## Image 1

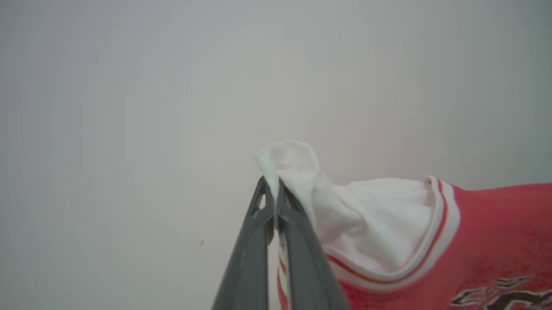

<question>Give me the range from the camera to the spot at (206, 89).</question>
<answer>0.301 metres</answer>
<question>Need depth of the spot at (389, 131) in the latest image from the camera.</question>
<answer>0.339 metres</answer>
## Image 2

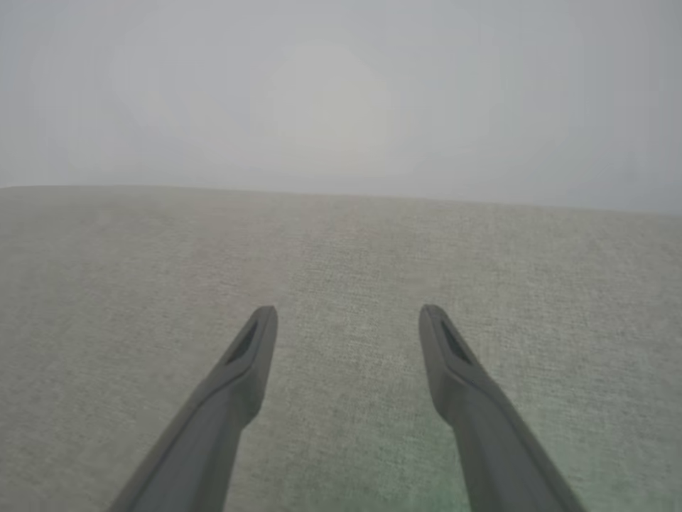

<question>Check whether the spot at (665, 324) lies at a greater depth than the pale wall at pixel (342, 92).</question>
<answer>no</answer>
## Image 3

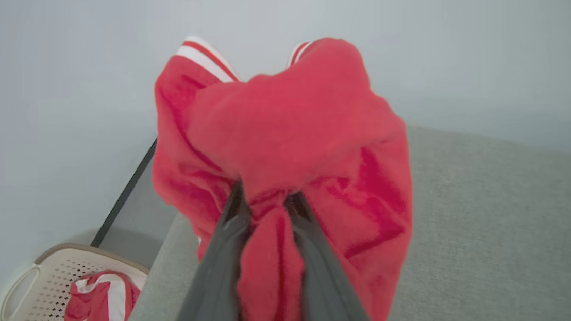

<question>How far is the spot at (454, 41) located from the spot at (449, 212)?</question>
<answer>0.228 metres</answer>
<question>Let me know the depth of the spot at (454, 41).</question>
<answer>0.341 metres</answer>
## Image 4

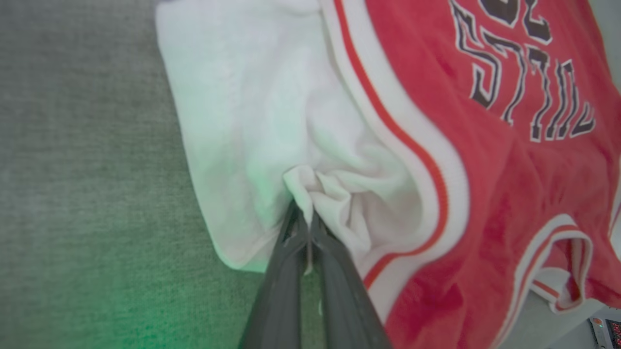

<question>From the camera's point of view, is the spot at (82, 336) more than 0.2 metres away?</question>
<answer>no</answer>
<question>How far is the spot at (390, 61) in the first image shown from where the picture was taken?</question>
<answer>0.329 metres</answer>
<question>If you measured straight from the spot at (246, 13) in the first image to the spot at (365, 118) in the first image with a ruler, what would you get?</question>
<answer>0.239 metres</answer>
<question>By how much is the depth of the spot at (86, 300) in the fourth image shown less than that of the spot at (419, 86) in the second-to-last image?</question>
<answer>0.330 metres</answer>
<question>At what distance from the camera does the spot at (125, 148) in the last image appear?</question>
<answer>0.082 metres</answer>
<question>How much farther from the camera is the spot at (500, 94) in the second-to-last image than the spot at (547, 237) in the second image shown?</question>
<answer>0.157 metres</answer>
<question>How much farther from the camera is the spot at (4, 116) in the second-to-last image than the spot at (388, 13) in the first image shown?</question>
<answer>0.081 metres</answer>
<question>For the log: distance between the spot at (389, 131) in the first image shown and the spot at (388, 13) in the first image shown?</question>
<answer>0.188 metres</answer>
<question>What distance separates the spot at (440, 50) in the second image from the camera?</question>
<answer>0.348 metres</answer>
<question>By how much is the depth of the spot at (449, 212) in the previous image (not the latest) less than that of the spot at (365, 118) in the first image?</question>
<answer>0.047 metres</answer>
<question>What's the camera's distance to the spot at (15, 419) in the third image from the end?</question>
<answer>0.162 metres</answer>
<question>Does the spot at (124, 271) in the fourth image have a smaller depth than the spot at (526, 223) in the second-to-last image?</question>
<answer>yes</answer>
